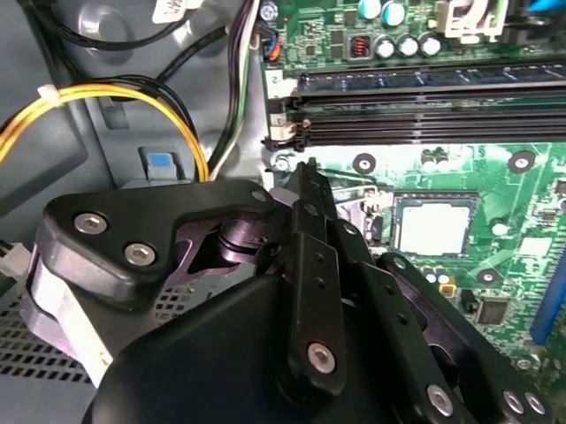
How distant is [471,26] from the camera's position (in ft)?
0.41

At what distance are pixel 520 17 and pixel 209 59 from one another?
5.25 inches

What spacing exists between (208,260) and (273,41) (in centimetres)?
9.4

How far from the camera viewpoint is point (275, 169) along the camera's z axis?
0.19m

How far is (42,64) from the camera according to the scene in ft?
0.56

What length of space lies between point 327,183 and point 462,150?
7.1 centimetres

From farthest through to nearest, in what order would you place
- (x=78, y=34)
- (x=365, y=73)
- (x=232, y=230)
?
(x=78, y=34) → (x=365, y=73) → (x=232, y=230)

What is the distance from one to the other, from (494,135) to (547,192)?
0.04 m

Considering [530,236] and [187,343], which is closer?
[187,343]

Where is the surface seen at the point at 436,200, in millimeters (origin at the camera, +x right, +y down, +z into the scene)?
(82, -5, 185)

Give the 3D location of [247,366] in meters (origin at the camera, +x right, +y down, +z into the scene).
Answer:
(-0.006, 0.029, 0.064)

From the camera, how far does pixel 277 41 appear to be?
14.6 centimetres

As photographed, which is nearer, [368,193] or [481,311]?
[368,193]

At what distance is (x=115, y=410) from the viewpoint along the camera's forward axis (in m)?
0.05

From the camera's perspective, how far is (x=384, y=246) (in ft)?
0.68

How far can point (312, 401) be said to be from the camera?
0.06 m

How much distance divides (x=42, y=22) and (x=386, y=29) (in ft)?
0.53

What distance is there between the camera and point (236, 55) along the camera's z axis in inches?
6.26

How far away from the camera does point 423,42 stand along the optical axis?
0.457 feet

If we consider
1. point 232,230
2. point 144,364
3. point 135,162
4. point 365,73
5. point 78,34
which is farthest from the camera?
point 135,162

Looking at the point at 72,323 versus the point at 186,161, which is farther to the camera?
the point at 186,161

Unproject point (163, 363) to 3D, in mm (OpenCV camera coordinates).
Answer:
(-20, 26, 58)

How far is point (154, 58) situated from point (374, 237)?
15.4 centimetres
